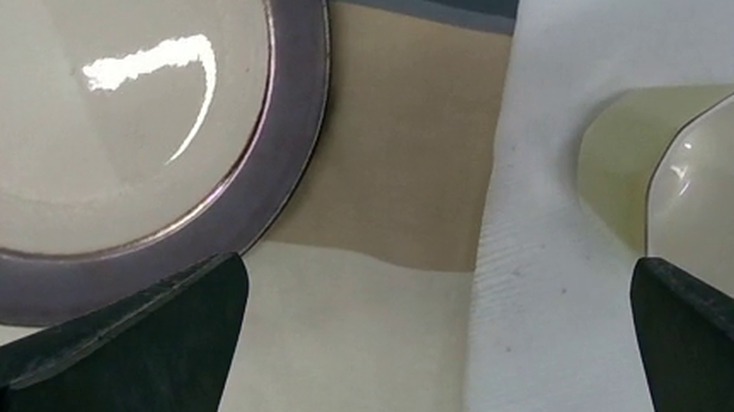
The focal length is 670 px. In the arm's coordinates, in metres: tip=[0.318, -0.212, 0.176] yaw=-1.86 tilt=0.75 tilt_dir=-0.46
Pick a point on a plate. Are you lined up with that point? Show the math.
Plate: at (126, 41)
Spot straight below the gripper: (397, 185)
Gap right in the picture: about -0.107 m
Gap up in the picture: about 0.059 m
Picture right, in the arm's axes = (cos(yaw), sin(yaw)) = (cos(-1.86), sin(-1.86)) = (-0.285, -0.958)
Picture up, in the arm's axes = (-sin(yaw), cos(yaw)) = (0.958, -0.285)
Move = gap right * picture right + gap up * picture up = -0.107 * (-0.285, -0.958) + 0.059 * (0.958, -0.285) = (0.087, 0.086) m
New position = tip + move = (0.318, -0.212) + (0.087, 0.086) = (0.405, -0.126) m
Length of the move = sqrt(0.087^2 + 0.086^2) = 0.122 m
Lined up (within 0.02 m)? 0.122 >= 0.02, so no
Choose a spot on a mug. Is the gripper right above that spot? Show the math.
Mug: at (695, 186)
Spot straight below the gripper: (397, 185)
Gap right in the picture: about 0.143 m
Gap up in the picture: about -0.003 m
Picture right, in the arm's axes = (cos(yaw), sin(yaw)) = (cos(-1.86), sin(-1.86)) = (-0.285, -0.958)
Picture up, in the arm's axes = (-sin(yaw), cos(yaw)) = (0.958, -0.285)
Move = gap right * picture right + gap up * picture up = 0.143 * (-0.285, -0.958) + (-0.003) * (0.958, -0.285) = (-0.044, -0.136) m
New position = tip + move = (0.318, -0.212) + (-0.044, -0.136) = (0.274, -0.348) m
Length of the move = sqrt((-0.044)^2 + (-0.136)^2) = 0.143 m
Lined up (within 0.02 m)? 0.143 >= 0.02, so no
